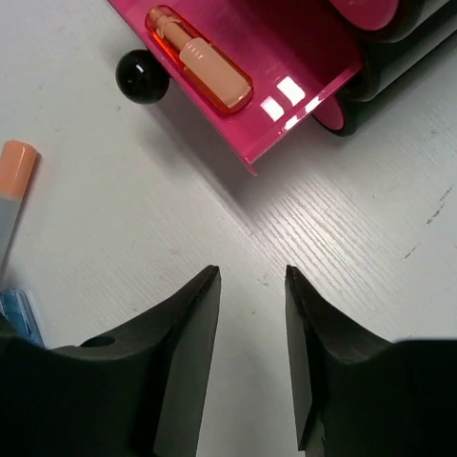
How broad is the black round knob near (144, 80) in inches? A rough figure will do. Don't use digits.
One inch

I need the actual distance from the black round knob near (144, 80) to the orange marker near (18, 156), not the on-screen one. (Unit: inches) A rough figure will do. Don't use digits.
Six inches

